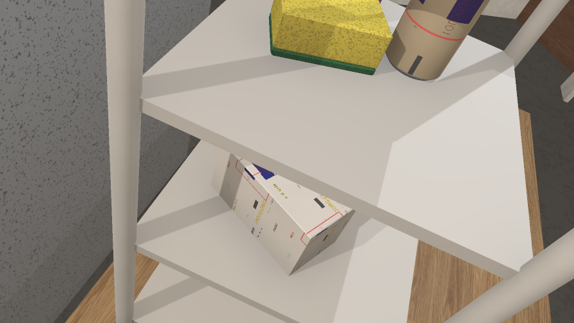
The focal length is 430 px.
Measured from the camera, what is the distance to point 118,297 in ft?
1.48

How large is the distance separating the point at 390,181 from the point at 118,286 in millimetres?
306

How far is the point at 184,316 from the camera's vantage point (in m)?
0.53

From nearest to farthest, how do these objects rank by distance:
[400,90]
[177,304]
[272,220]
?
[400,90] < [272,220] < [177,304]

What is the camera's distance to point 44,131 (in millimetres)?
773

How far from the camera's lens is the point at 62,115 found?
80.3cm

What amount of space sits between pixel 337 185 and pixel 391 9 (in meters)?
0.26

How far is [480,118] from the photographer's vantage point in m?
0.35

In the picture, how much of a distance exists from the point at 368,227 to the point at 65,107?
62.1cm

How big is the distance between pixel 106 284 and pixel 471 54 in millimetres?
495

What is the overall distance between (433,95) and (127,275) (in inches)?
12.85

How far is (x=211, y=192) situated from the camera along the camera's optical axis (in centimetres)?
44.6

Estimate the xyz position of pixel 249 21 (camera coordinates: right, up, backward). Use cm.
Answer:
(-3.1, 11.4, -35.3)

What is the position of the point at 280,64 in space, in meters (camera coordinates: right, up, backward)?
(-0.005, 0.073, -0.325)

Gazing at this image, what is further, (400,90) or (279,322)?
(279,322)

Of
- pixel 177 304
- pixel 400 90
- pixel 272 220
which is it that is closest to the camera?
pixel 400 90

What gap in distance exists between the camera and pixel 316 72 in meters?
0.33

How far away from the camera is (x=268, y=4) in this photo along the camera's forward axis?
1.247 feet

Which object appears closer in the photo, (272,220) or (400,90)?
(400,90)

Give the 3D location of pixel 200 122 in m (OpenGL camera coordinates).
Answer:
(-0.052, 0.024, -0.262)

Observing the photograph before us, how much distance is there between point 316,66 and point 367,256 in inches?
8.38

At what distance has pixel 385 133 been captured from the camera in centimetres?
30.4
